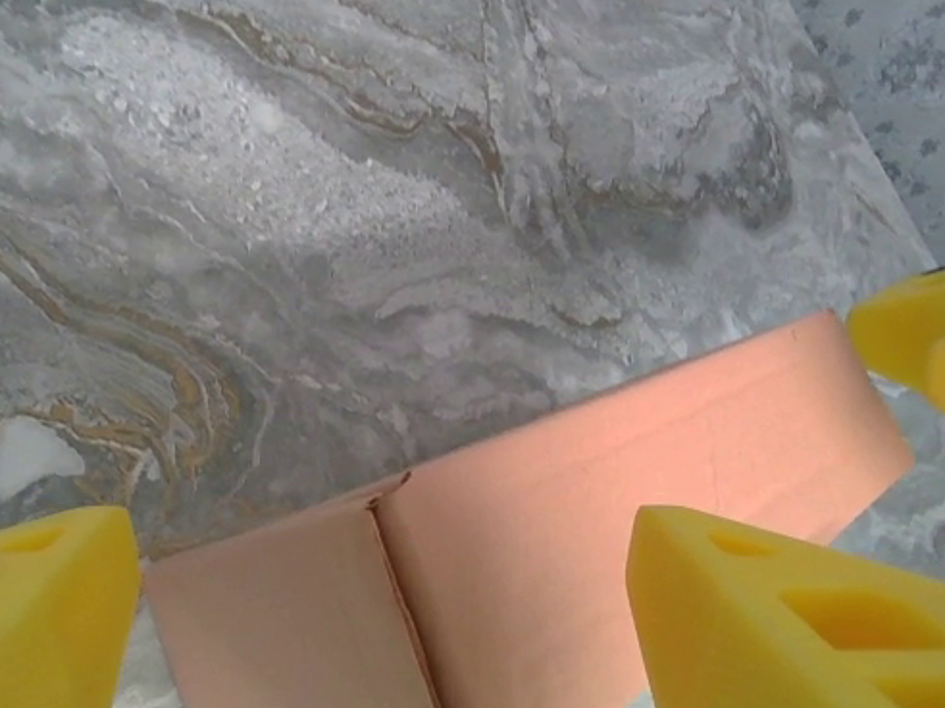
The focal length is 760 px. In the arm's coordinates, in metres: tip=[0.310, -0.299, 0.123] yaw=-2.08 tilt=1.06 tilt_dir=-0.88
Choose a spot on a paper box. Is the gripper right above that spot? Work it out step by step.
Paper box: pixel (612, 514)
Where the gripper would land: (131, 607)
Offset right in the image ≈ 0.049 m
Offset up in the image ≈ 0.010 m
Image right, in the arm's axes = (cos(yaw), sin(yaw)) = (cos(-2.08), sin(-2.08)) = (-0.487, -0.873)
Image up, in the arm's axes = (-sin(yaw), cos(yaw)) = (0.873, -0.487)
Move = offset right × image right + offset up × image up = 0.049 × (-0.487, -0.873) + 0.010 × (0.873, -0.487) = (-0.015, -0.048) m
New position = tip + move = (0.310, -0.299) + (-0.015, -0.048) = (0.295, -0.347) m
Distance to move = √((-0.015)² + (-0.048)²) = 0.050 m
Lined up (within 0.02 m)? 0.050 ≥ 0.02, so no
